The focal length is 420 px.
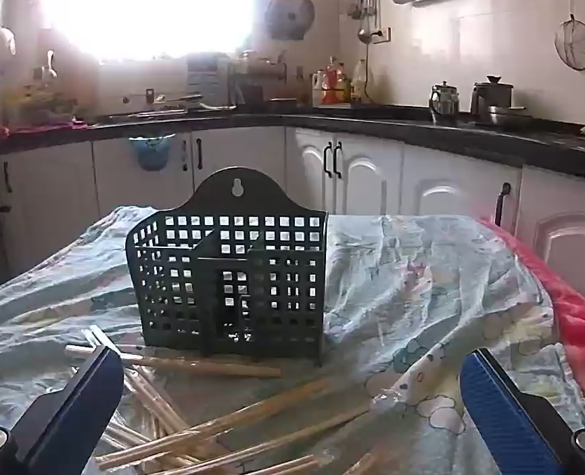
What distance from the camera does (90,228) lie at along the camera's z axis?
737 millimetres

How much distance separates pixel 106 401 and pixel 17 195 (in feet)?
5.565

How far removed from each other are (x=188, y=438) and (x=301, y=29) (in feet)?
7.617

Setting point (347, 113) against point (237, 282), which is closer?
point (237, 282)

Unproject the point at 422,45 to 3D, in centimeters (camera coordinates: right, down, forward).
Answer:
(58.0, -85.9, 165.5)

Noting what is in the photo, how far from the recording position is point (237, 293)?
35.9 cm

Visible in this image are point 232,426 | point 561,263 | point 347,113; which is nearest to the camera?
point 232,426

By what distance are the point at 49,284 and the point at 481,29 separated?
1.576 meters

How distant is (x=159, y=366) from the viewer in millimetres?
344

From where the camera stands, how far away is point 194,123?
161.3 cm

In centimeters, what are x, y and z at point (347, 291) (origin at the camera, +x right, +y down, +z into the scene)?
(6.7, 6.5, 49.6)

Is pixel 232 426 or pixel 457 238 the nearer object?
pixel 232 426

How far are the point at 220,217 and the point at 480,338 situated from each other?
284 mm

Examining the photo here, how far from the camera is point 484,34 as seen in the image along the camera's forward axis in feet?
4.276

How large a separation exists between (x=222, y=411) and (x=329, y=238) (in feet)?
1.320

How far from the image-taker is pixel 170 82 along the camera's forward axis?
6.639ft

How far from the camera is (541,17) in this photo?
104.8 cm

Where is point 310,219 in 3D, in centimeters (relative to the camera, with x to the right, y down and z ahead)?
(1.7, -1.7, 39.6)

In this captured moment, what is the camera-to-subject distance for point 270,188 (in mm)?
393

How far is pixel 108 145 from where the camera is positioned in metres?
1.498

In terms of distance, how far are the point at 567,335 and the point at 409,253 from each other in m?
0.279

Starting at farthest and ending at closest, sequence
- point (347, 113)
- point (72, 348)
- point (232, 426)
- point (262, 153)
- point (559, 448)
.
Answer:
point (262, 153) → point (347, 113) → point (72, 348) → point (232, 426) → point (559, 448)

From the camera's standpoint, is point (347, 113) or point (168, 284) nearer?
point (168, 284)
